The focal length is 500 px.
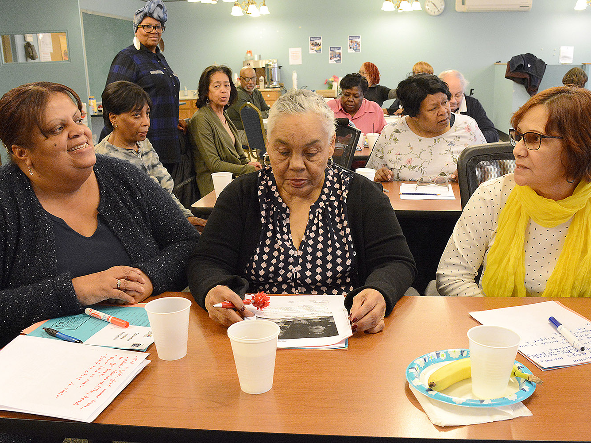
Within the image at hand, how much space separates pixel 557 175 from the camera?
60.8 inches

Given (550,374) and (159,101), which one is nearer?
(550,374)

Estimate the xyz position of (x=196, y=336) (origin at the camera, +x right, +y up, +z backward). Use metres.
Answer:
(-0.24, -0.29, -1.25)

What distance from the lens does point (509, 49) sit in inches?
346

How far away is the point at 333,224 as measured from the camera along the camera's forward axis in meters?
1.65

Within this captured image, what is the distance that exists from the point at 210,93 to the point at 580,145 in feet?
10.8

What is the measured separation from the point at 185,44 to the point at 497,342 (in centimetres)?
967

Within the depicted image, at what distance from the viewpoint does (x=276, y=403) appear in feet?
3.15

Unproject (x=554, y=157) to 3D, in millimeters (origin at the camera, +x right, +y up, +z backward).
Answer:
(798, 198, -1515)

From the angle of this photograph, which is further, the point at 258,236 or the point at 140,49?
the point at 140,49

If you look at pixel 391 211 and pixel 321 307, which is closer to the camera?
pixel 321 307

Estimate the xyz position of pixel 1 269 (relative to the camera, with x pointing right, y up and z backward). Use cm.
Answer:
(-83, -14, -146)

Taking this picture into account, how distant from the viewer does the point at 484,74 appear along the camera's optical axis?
29.3 ft

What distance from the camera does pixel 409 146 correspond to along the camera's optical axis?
3189mm

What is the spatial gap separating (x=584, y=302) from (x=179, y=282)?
1218 mm

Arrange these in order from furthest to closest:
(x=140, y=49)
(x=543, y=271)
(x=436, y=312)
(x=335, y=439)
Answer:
(x=140, y=49), (x=543, y=271), (x=436, y=312), (x=335, y=439)

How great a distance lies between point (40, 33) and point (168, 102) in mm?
3436

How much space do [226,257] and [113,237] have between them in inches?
14.7

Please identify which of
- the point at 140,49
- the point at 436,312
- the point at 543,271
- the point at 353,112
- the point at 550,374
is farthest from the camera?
the point at 353,112

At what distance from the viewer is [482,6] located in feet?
27.9

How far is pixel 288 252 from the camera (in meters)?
1.62

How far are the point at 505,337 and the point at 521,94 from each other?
26.7ft

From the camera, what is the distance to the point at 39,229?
1500mm
